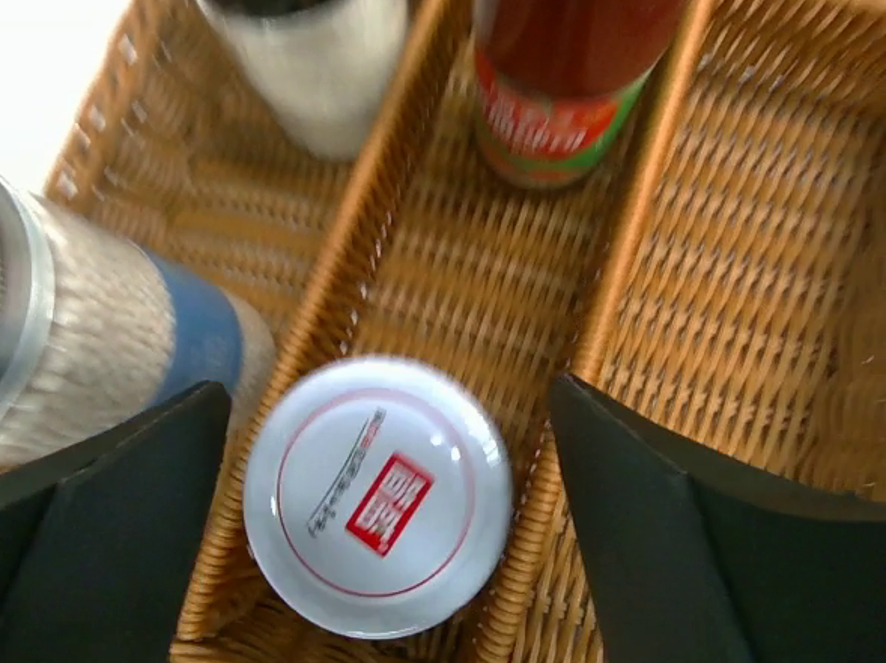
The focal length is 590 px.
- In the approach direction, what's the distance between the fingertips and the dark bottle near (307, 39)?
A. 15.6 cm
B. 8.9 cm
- B.
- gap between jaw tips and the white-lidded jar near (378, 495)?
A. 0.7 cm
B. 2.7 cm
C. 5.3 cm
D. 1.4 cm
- B.
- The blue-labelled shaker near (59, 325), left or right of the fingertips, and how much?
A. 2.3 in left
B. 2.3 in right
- A.
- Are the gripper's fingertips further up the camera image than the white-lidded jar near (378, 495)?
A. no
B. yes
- B.
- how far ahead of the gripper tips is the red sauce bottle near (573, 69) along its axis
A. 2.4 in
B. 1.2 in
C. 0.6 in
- A.
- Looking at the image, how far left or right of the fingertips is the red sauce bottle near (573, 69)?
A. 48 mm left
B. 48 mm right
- B.
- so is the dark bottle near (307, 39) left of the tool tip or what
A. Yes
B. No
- A.
